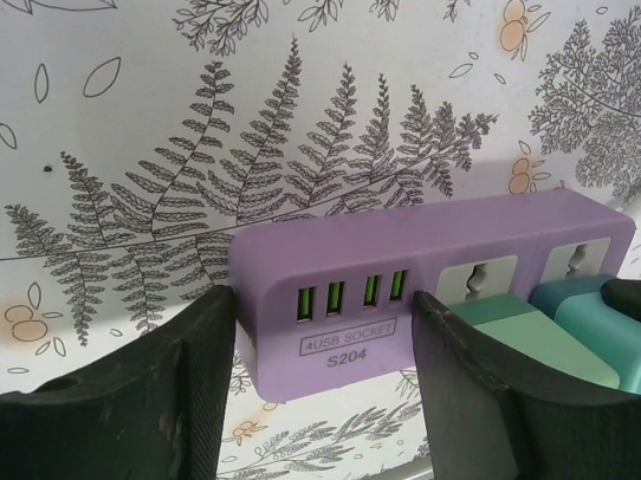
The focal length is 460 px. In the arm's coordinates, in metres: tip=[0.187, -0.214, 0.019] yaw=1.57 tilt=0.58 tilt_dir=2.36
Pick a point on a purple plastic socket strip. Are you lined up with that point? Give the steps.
Purple plastic socket strip: at (335, 357)
Where the gripper would land: (322, 298)
Offset right in the picture: about 0.000 m
Offset up in the picture: about -0.016 m
Picture right, in the arm's axes = (cos(yaw), sin(yaw)) = (cos(1.57), sin(1.57)) = (0.001, 1.000)
Picture up, in the arm's axes = (-sin(yaw), cos(yaw)) = (-1.000, 0.001)
Move = offset right * picture right + offset up * picture up = 0.000 * (0.001, 1.000) + (-0.016) * (-1.000, 0.001) = (0.016, 0.000) m
Target = tip + move = (0.187, -0.214) + (0.016, 0.000) = (0.203, -0.214) m
Distance to move = sqrt(0.016^2 + 0.000^2) = 0.016 m
Lined up (within 0.02 m)? 0.016 < 0.02, so yes
